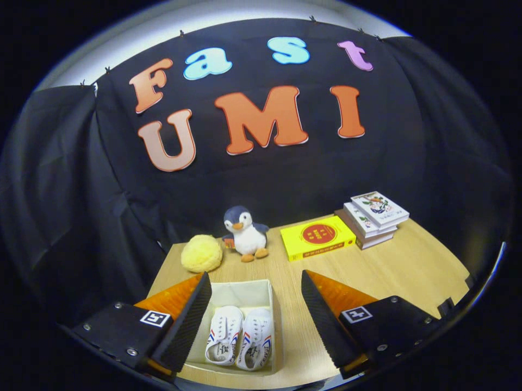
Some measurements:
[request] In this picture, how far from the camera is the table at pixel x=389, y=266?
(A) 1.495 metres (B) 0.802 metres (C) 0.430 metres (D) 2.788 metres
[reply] (C) 0.430 metres
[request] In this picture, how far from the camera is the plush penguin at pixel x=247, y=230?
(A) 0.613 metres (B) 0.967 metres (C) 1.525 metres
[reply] (A) 0.613 metres
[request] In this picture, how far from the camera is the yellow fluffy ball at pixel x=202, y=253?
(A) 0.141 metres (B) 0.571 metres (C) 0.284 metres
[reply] (B) 0.571 metres
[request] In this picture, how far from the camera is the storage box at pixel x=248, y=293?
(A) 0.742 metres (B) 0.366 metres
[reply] (B) 0.366 metres
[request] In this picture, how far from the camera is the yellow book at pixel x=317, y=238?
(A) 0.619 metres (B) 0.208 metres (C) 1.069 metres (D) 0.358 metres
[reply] (A) 0.619 metres
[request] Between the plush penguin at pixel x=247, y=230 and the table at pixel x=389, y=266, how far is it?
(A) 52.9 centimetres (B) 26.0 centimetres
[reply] (A) 52.9 centimetres
